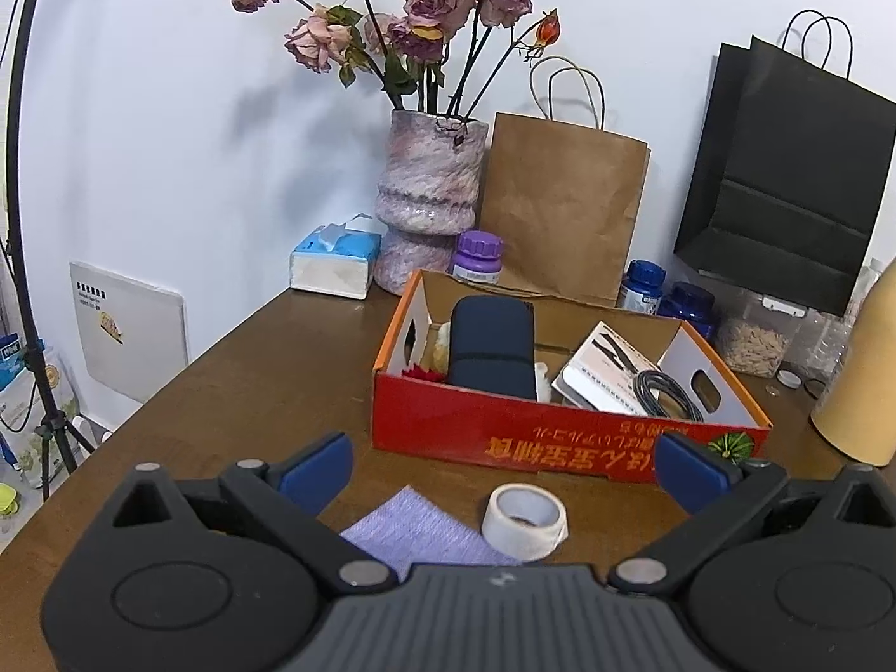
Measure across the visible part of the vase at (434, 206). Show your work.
Physical span ≈ 12.5 cm
Edges: (377, 198), (475, 212)
Apparent span = √((475 - 377)² + (212 - 198)²) = 99 px
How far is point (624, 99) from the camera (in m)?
0.597
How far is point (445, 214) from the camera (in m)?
0.564
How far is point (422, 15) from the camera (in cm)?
39.4
